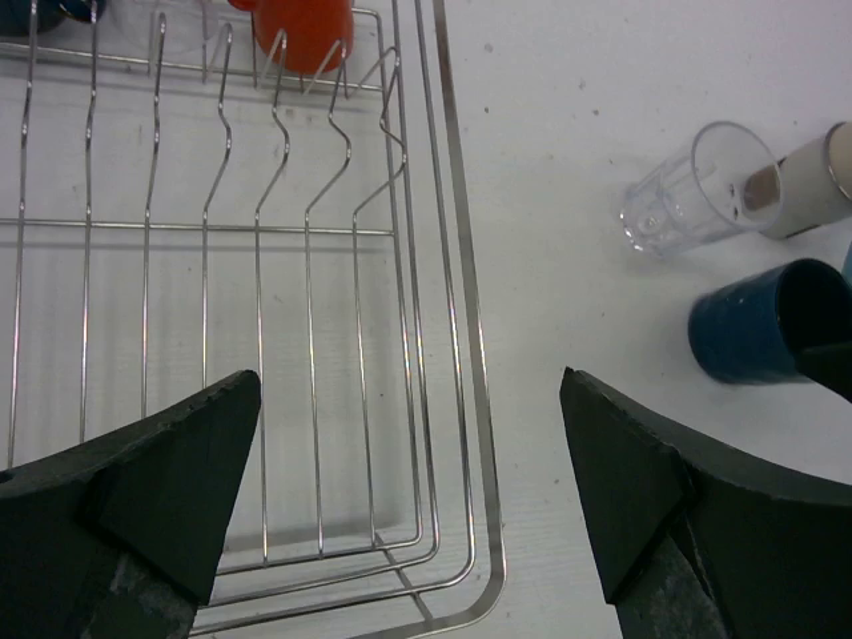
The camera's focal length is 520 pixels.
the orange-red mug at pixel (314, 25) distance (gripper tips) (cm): 27.2
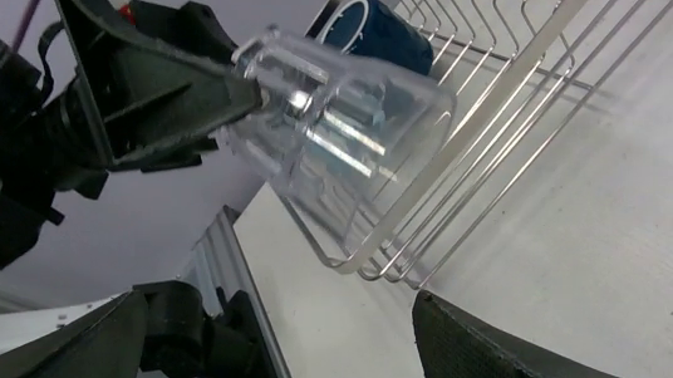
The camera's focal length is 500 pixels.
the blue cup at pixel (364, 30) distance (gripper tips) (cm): 36.9
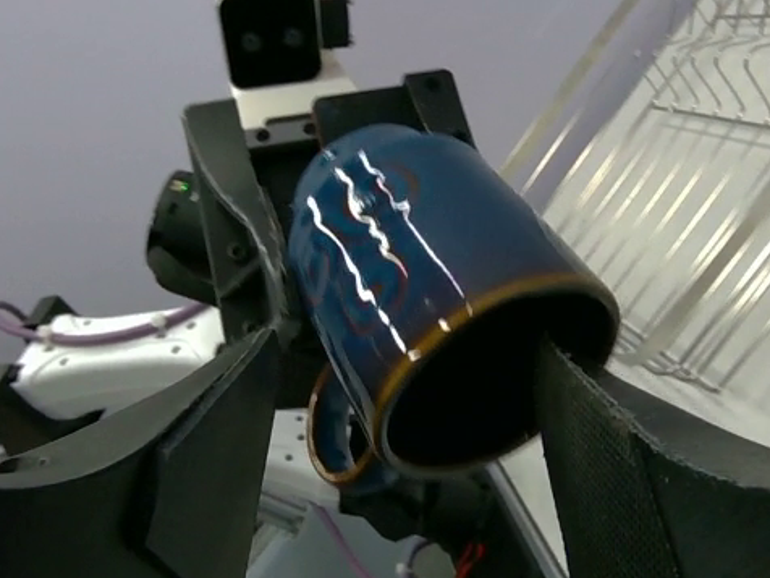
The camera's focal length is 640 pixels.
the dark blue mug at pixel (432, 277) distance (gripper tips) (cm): 3.2
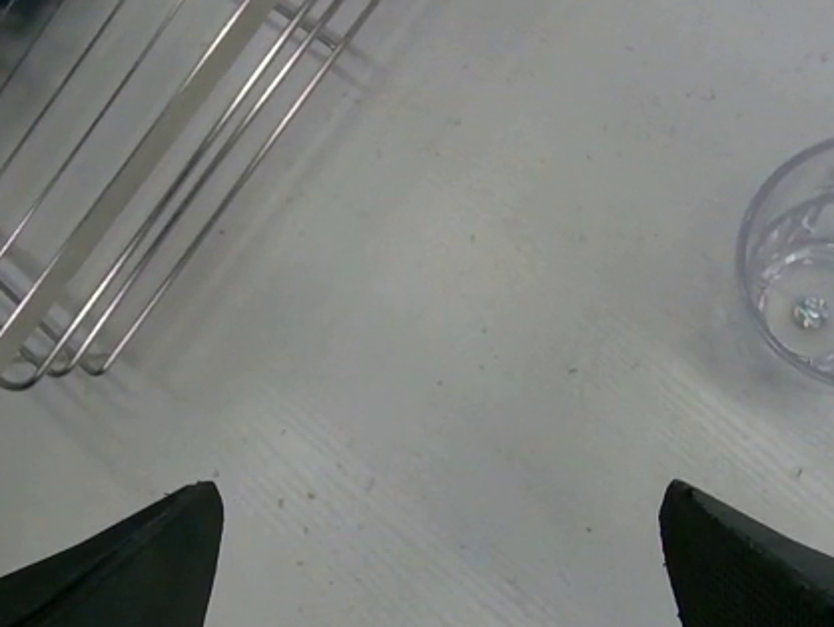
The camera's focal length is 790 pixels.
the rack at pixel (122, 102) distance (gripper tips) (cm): 35.3
